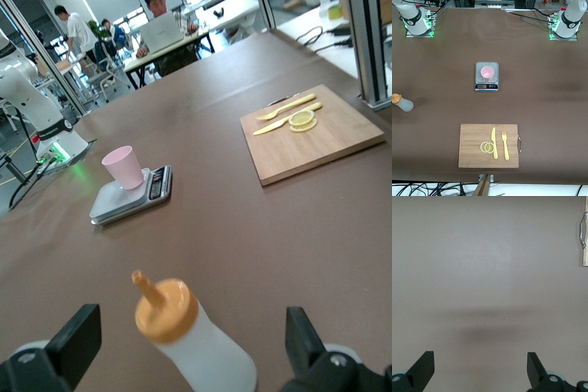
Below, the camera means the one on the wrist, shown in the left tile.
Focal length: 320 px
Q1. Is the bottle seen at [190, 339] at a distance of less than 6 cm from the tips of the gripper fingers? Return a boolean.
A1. false

